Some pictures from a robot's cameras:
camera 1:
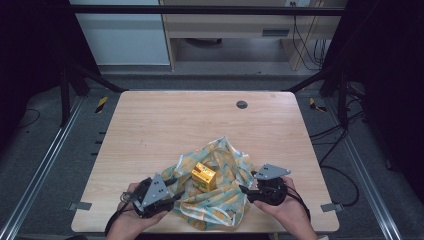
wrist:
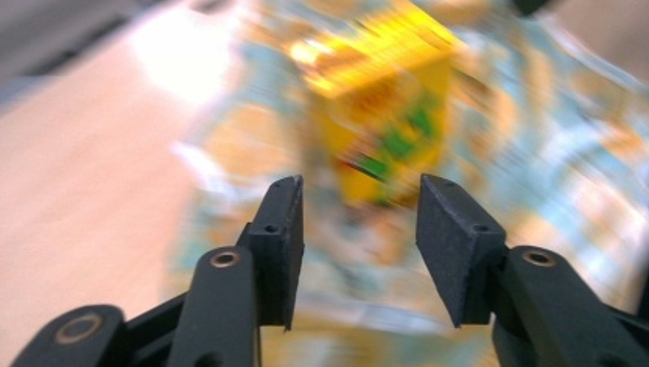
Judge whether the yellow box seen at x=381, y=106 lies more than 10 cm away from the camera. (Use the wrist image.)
yes
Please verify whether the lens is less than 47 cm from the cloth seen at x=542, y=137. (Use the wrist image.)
yes
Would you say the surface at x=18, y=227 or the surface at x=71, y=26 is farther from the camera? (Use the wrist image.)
the surface at x=71, y=26
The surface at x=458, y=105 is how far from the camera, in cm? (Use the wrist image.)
25.8 cm
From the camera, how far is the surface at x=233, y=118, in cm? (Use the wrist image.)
31.1 cm
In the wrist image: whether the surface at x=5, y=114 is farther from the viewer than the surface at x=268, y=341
yes
